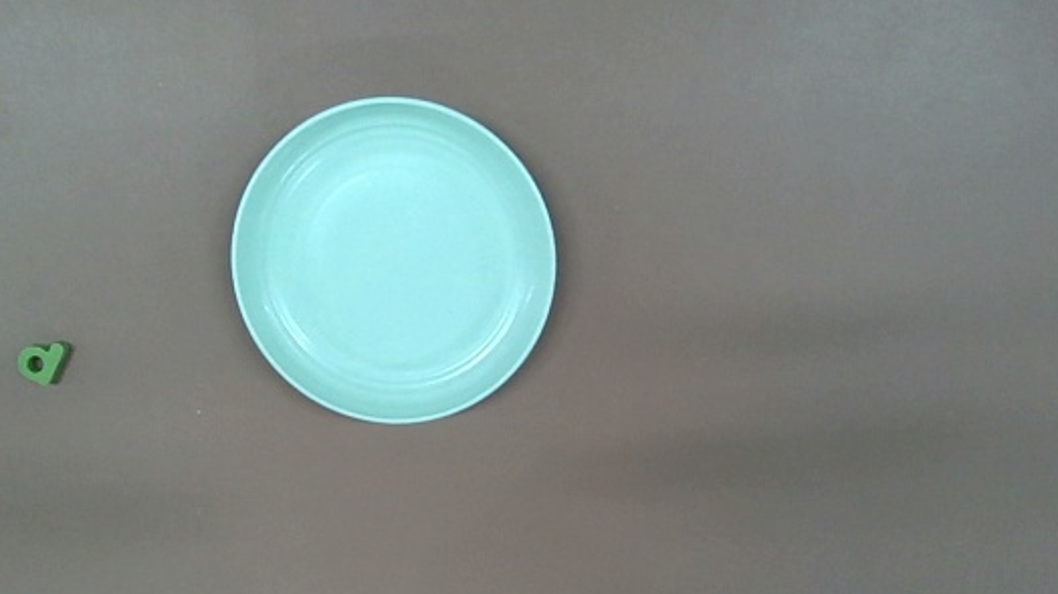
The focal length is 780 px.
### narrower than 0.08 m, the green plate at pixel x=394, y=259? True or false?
False.

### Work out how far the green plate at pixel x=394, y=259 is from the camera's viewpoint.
Roughly 498 mm.

